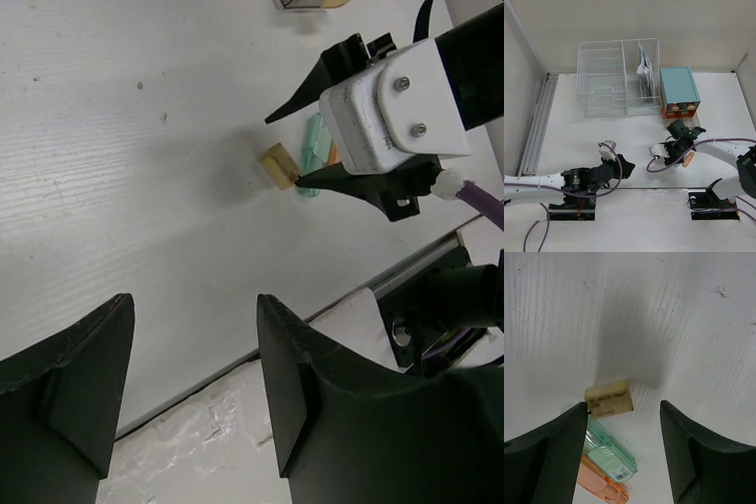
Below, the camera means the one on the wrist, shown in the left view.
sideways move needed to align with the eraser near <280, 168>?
Just about 6.5 cm to the right.
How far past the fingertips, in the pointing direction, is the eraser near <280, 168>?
18.7 cm more.
